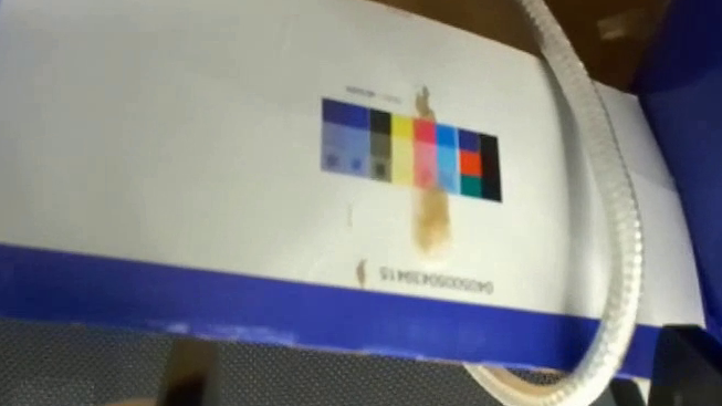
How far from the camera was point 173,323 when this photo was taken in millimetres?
128

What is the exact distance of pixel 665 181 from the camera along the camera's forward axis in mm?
194

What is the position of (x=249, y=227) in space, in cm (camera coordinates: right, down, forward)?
(-1.9, 0.4, 13.9)

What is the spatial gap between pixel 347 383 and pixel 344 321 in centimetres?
31.7

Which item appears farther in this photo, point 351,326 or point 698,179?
point 698,179

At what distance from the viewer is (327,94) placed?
0.154 m

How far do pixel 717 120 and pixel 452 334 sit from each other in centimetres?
7.9

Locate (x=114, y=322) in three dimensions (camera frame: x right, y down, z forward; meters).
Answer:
(-0.039, 0.019, 0.124)

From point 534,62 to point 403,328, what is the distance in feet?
0.236

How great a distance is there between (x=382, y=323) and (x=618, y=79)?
103 millimetres

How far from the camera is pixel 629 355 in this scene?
0.171m

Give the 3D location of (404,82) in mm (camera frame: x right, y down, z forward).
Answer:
(8, -24, 164)

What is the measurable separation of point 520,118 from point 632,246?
1.36 inches

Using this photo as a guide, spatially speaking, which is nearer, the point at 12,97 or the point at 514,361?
the point at 12,97

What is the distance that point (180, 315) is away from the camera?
0.129 m

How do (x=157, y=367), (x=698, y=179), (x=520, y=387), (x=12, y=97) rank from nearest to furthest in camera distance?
(x=12, y=97)
(x=520, y=387)
(x=698, y=179)
(x=157, y=367)

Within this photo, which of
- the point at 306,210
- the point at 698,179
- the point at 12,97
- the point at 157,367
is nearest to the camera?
the point at 12,97

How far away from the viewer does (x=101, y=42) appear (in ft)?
0.444

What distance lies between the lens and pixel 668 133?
0.198 meters

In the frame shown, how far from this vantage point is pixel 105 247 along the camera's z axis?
4.96 inches

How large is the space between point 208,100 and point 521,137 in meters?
0.069

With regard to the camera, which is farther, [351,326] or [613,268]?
[613,268]

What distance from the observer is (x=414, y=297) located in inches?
5.94
